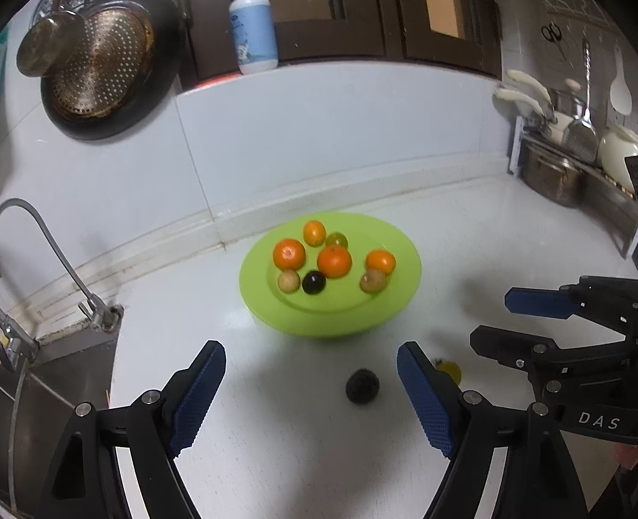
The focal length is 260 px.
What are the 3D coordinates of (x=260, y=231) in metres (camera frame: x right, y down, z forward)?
(-0.093, -0.045, 0.413)

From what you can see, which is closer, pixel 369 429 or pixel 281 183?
pixel 369 429

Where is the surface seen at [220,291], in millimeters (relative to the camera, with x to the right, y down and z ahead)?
(-128, 40, 320)

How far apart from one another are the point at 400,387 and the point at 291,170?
0.332 m

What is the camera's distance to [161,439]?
0.050 meters

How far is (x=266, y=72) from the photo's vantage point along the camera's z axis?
287mm

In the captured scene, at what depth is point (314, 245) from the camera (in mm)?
350

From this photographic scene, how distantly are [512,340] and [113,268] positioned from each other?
50.6 cm

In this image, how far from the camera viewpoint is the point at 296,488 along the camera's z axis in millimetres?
140

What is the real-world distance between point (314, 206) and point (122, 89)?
34.1 cm

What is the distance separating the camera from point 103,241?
32.3 cm

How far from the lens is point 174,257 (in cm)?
37.9

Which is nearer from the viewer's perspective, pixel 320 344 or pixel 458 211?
pixel 320 344

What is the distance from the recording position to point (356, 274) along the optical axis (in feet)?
1.012

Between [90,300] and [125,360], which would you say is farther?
[90,300]

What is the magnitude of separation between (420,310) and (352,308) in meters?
0.075

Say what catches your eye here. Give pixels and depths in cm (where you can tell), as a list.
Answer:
- curved tap (57, 249)
- loose dark fruit (362, 387): 18.5 cm
- bottle (252, 27)
- sink (36, 395)
- green plate (395, 292): 26.7 cm

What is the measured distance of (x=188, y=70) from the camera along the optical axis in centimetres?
28.7
